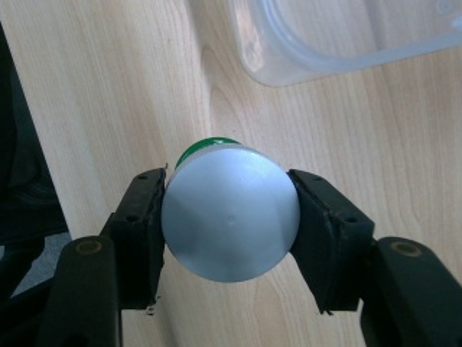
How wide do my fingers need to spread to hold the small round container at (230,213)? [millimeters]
Somewhere near 37mm.
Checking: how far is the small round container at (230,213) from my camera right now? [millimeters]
I'd say 81mm.
